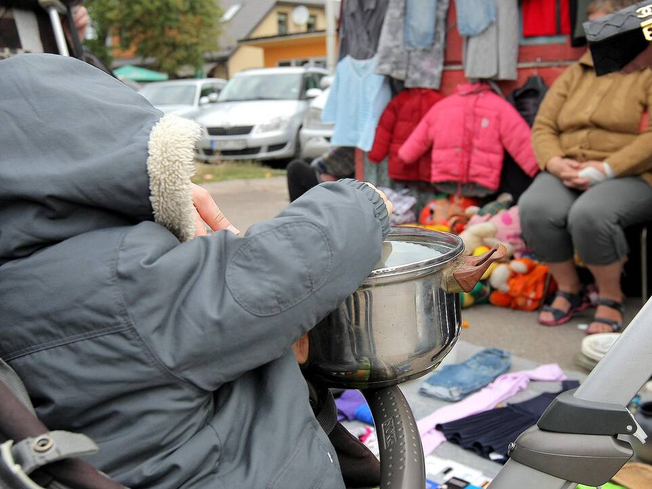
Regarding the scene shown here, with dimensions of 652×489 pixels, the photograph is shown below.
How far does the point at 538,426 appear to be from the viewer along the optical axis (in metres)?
1.22

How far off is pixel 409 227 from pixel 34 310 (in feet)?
2.58

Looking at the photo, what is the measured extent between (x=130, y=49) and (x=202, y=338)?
30.4 m

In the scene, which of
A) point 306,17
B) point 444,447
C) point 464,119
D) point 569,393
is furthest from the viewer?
point 306,17

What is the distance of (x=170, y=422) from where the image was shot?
992 mm

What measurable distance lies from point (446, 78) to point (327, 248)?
4.43 meters

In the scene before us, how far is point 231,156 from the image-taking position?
1066cm

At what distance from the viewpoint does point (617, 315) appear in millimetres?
3553

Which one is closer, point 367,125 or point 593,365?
point 593,365

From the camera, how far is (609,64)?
223 centimetres

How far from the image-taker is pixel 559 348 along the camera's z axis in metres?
3.45

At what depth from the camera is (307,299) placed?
41.1 inches

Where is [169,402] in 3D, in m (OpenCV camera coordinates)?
(-0.23, 0.24, 0.99)

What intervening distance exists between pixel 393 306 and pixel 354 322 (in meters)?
0.08

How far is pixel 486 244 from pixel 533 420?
70.2 inches

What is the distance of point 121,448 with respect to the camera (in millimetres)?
986

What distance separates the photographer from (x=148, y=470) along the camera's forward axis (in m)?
0.99

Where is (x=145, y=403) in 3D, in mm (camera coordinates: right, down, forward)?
(-268, 236, 985)

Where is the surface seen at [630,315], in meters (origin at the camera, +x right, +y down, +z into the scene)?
(1.72, 0.40, 3.75)

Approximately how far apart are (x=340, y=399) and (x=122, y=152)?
207cm

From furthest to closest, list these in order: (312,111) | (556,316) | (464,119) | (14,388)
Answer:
(312,111) → (464,119) → (556,316) → (14,388)

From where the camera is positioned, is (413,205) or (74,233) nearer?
(74,233)

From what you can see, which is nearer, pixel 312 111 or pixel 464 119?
pixel 464 119
